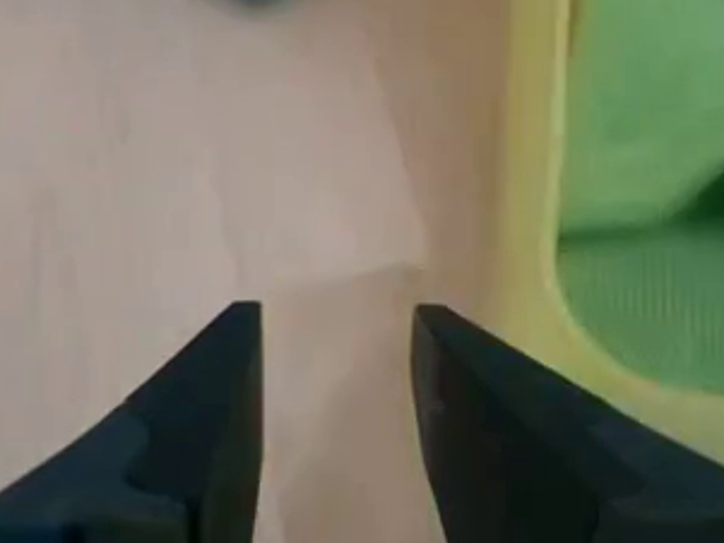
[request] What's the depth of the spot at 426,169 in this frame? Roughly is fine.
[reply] approximately 20 centimetres
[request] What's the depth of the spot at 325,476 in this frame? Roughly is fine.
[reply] approximately 17 centimetres
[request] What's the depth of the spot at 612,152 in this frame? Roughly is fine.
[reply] approximately 19 centimetres
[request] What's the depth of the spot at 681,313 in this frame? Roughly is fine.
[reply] approximately 18 centimetres
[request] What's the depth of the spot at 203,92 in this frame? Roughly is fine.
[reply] approximately 20 centimetres
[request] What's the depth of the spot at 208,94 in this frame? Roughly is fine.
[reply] approximately 20 centimetres
